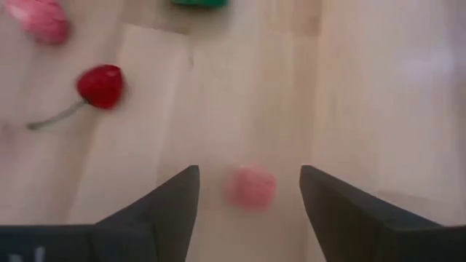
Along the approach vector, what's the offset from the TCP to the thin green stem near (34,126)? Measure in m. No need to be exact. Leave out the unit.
0.03
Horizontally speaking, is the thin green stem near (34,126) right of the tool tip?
no
